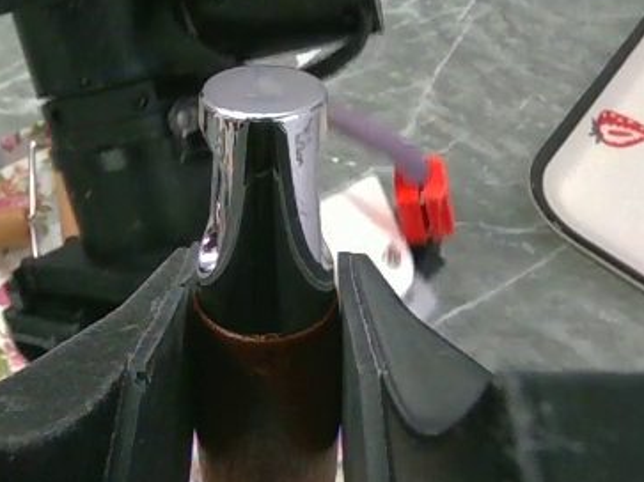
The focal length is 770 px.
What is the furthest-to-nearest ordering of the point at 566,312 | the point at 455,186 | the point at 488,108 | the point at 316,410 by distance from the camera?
the point at 488,108 > the point at 455,186 > the point at 566,312 > the point at 316,410

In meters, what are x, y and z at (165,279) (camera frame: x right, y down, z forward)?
(-0.026, 0.006, 0.126)

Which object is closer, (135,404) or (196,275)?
(135,404)

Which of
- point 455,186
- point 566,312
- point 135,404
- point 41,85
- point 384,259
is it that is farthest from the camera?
point 455,186

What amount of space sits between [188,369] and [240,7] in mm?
137

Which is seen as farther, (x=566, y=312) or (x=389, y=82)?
(x=389, y=82)

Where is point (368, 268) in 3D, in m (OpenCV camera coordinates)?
(0.008, 0.004, 0.131)

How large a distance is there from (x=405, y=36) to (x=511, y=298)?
0.215m

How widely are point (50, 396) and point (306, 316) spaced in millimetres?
41

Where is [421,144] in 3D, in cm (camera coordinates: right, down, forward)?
(6.5, -6.5, 50.8)

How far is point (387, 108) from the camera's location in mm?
521

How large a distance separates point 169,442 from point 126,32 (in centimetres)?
15.5

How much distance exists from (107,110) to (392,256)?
0.328 ft

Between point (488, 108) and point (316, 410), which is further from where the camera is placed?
point (488, 108)

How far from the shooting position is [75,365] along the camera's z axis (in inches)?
3.58

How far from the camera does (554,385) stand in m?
0.035

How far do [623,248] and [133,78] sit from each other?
344mm

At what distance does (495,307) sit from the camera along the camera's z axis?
45.2 cm

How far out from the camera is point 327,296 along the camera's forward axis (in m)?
0.114

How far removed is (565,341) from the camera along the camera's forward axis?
44.4 cm

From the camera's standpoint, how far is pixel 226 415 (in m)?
0.125

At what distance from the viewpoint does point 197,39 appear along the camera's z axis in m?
0.233

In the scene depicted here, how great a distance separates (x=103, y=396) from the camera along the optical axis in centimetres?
7.9
